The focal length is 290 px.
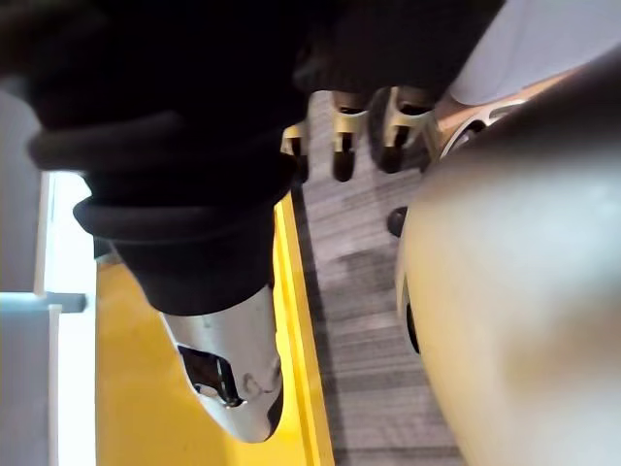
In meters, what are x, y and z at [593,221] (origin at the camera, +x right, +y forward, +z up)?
(0.061, 0.061, 0.004)

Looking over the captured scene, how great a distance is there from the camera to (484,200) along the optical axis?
0.077 meters

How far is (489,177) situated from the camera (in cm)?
7.7

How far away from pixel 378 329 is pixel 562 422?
545 mm

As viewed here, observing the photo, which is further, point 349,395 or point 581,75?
point 349,395

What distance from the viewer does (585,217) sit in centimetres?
6.2

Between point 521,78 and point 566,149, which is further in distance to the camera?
point 521,78

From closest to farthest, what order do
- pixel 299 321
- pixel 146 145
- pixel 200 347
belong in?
1. pixel 146 145
2. pixel 200 347
3. pixel 299 321

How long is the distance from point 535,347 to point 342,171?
0.152 meters

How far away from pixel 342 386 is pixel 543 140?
0.605 m

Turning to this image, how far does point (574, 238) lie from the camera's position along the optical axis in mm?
64

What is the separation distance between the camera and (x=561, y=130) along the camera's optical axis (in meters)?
0.069

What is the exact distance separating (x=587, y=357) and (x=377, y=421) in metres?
0.583

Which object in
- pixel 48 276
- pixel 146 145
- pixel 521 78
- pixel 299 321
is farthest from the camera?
pixel 48 276

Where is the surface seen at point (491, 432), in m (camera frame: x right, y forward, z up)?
(0.050, 0.078, -0.050)

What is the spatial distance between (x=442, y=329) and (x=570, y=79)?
0.077m

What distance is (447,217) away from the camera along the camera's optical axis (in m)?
0.084

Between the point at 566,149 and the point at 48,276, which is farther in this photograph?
the point at 48,276

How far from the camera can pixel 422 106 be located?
116 millimetres

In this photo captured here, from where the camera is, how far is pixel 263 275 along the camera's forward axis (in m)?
0.062

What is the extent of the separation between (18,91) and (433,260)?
0.311 feet

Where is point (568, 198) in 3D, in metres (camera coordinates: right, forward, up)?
(0.058, 0.065, 0.010)

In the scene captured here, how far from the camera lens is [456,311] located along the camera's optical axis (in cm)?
8.3
